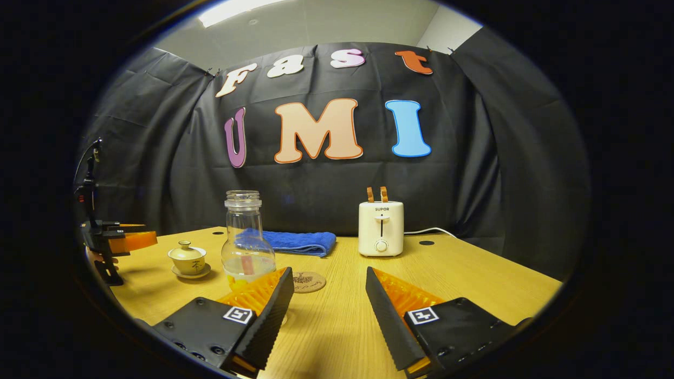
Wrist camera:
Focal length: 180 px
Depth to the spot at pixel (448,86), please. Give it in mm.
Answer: 604
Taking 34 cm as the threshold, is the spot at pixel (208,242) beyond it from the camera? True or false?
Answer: True
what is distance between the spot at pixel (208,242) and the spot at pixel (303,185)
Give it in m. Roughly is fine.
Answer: 0.46
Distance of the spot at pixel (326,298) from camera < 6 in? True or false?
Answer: False
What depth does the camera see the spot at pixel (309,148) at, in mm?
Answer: 697
